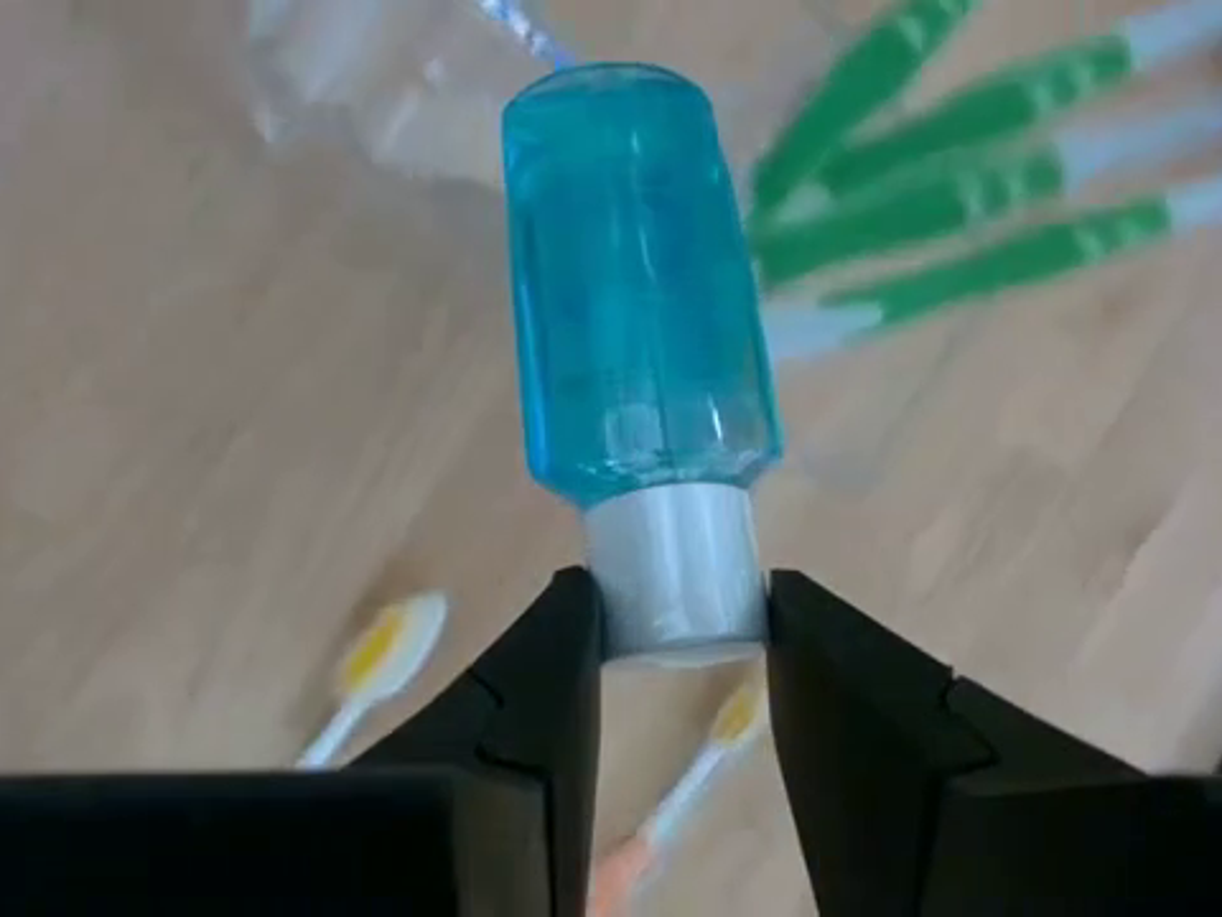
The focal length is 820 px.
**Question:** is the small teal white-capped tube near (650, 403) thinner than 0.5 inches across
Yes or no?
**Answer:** No

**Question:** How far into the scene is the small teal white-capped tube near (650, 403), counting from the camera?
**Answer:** Roughly 3.9 inches.

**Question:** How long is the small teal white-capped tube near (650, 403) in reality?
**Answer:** Probably 3.2 inches.

